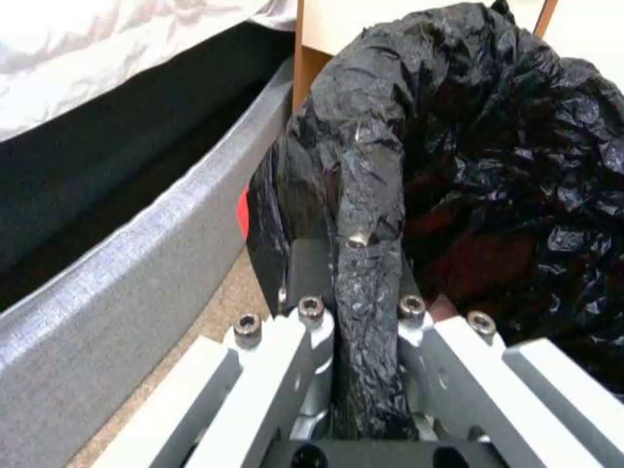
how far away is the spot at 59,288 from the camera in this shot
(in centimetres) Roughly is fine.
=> Approx. 34 centimetres.
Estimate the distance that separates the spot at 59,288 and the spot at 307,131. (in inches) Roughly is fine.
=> Approx. 14 inches.
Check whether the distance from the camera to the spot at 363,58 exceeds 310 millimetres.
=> No.
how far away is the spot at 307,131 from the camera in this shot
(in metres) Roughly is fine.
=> Approx. 0.13 metres.
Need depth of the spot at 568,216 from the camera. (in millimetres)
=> Approx. 191 millimetres.
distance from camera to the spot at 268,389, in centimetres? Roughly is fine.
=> Approx. 7 centimetres.
